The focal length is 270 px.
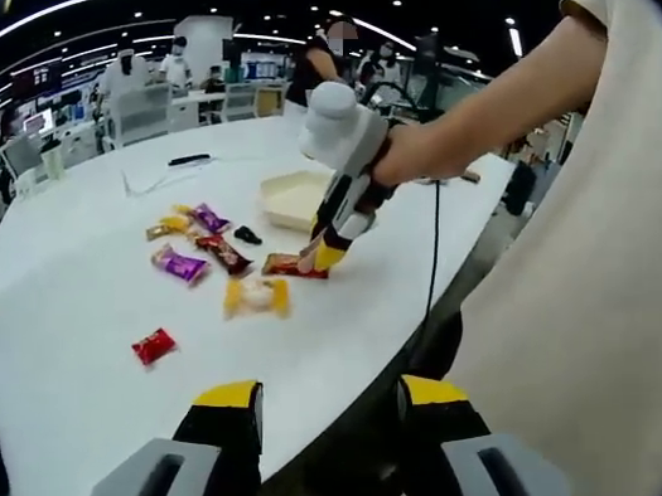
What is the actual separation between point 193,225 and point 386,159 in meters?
0.320

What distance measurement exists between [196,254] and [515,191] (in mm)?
3558

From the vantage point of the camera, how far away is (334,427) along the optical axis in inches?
7.85

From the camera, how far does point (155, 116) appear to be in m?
1.449

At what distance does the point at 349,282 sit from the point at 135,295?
10.93 inches

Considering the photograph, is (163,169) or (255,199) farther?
(163,169)

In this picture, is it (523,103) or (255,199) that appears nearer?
(523,103)

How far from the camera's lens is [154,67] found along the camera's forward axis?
302.6cm

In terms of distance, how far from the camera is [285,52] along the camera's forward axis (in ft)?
14.319

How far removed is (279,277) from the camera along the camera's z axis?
0.330 m

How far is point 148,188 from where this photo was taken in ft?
1.637

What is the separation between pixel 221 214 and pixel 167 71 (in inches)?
167.33

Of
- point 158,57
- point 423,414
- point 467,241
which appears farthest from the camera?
point 158,57

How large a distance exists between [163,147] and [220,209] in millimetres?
578

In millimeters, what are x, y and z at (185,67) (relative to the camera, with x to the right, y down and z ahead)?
(-2168, -2775, 2931)

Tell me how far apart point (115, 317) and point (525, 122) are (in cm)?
47.1

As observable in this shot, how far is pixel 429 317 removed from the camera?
0.309m

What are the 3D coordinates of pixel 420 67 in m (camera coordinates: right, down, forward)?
(0.746, -1.500, 1.759)

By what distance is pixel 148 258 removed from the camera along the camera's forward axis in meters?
0.320

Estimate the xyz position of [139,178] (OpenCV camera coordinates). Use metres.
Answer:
(-0.489, -0.184, 0.542)

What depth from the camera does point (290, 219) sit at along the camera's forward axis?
0.405m

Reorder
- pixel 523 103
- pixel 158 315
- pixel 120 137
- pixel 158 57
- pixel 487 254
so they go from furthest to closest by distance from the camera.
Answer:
pixel 158 57, pixel 487 254, pixel 120 137, pixel 158 315, pixel 523 103
